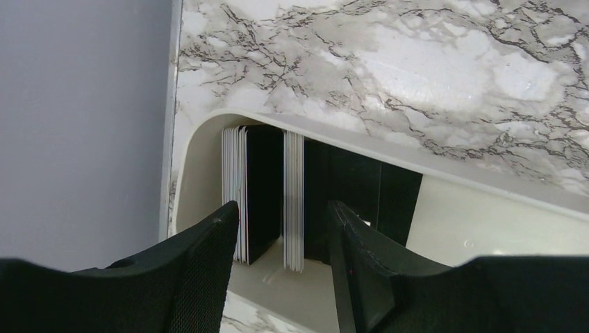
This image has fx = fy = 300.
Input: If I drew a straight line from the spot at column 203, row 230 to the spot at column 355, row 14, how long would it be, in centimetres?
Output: I get 17.3 centimetres.
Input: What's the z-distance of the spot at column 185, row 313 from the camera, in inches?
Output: It's roughly 3.0 inches from the lens.
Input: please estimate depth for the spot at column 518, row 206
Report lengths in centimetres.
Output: The camera is 18.3 centimetres from the spot at column 518, row 206.
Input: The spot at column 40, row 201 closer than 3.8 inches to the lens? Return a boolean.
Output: False
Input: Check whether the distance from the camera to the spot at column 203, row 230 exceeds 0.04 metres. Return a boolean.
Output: True
